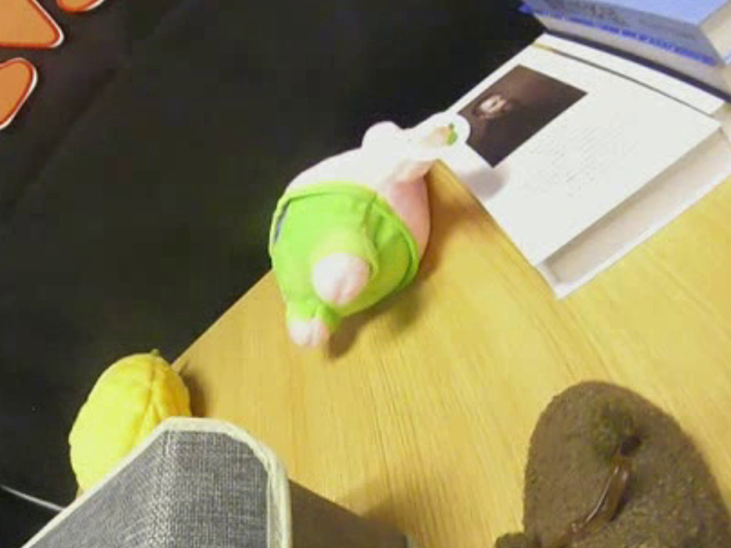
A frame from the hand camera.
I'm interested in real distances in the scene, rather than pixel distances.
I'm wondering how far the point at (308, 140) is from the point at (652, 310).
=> 50.8 centimetres
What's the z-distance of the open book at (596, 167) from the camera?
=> 35.3 centimetres
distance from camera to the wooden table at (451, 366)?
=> 38.4 centimetres
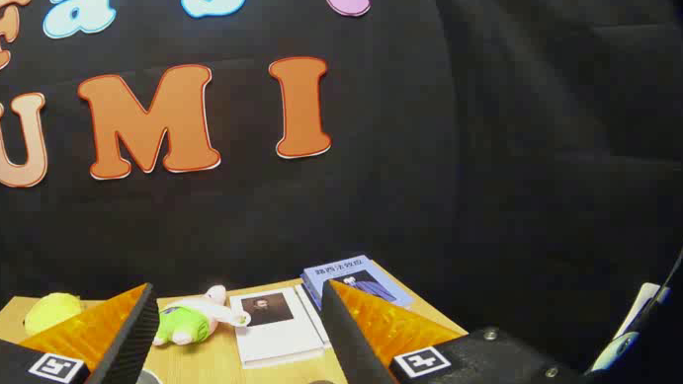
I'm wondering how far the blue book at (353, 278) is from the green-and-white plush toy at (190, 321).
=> 35.2 centimetres
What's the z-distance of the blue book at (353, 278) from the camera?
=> 69.7 centimetres
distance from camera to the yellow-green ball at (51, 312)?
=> 44.7 centimetres
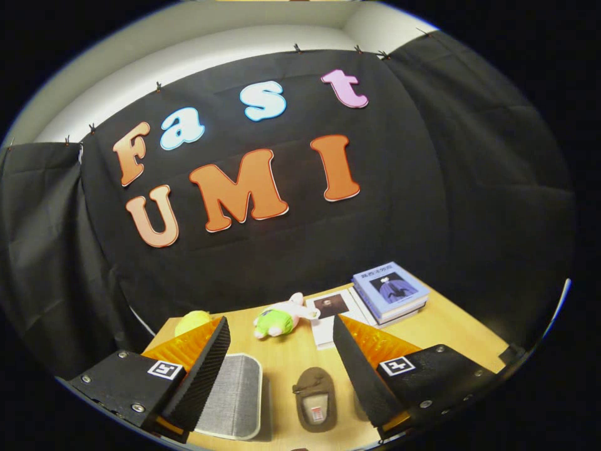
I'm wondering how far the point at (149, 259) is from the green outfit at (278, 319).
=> 74.6 centimetres
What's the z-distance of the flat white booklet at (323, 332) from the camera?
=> 50.3 centimetres
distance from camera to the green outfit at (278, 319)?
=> 51.8 centimetres
